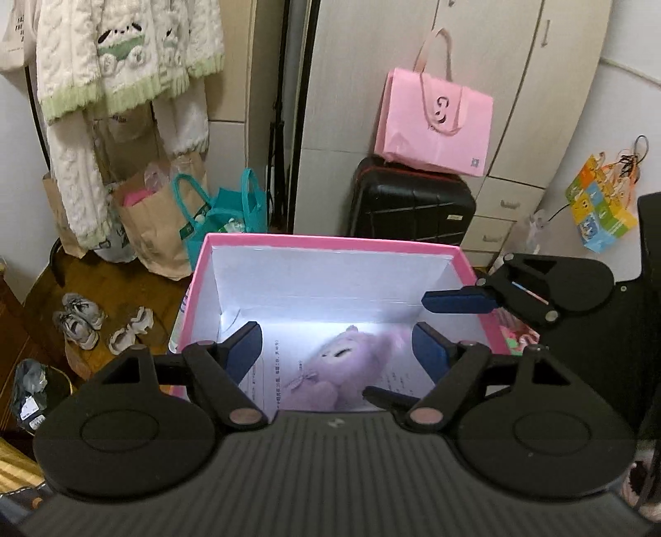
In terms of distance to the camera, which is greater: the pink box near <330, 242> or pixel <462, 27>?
Pixel <462, 27>
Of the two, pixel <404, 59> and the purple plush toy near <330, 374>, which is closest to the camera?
The purple plush toy near <330, 374>
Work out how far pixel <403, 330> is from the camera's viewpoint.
0.306 m
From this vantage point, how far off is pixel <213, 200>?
0.930 m
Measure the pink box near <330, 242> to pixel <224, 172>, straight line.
0.992 m
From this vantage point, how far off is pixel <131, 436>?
0.044 m
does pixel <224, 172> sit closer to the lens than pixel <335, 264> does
No
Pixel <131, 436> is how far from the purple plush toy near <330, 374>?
0.197 m
